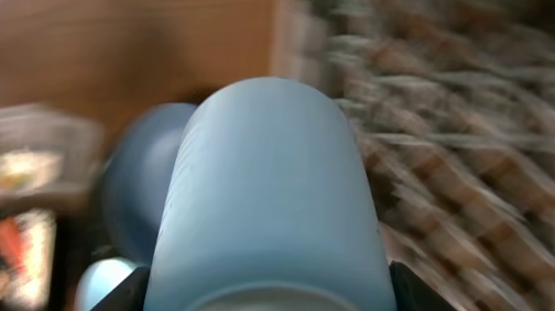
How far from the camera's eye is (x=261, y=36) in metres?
0.442

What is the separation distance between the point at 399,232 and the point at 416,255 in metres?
0.024

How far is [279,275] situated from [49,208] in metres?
0.676

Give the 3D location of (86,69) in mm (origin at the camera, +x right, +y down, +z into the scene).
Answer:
(-330, -148, 617)

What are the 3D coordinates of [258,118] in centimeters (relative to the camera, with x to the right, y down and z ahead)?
(-0.6, -1.1, 10.9)

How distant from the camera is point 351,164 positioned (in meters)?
0.106

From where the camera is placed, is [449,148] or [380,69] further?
[380,69]

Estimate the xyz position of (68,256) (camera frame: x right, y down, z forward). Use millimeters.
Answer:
(-342, 166, 576)

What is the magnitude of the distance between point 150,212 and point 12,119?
1.055ft

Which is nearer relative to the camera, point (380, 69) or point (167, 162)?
point (380, 69)

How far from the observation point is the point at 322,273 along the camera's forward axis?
7.3cm

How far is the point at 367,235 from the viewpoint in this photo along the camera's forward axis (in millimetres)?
86

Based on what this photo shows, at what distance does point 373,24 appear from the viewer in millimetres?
352

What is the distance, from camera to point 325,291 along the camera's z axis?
0.073m

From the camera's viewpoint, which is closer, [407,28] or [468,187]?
[468,187]

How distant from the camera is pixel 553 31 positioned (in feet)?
0.919

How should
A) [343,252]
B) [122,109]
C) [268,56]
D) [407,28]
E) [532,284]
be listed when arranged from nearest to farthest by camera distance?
[343,252]
[532,284]
[407,28]
[268,56]
[122,109]

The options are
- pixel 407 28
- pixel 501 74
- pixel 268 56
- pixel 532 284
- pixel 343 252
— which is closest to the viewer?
pixel 343 252

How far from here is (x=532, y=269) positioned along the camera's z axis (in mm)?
270

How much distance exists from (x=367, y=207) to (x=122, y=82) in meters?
0.554

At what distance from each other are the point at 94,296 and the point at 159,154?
214 mm

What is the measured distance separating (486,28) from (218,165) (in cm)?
30.5

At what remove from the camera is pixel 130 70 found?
55.8cm
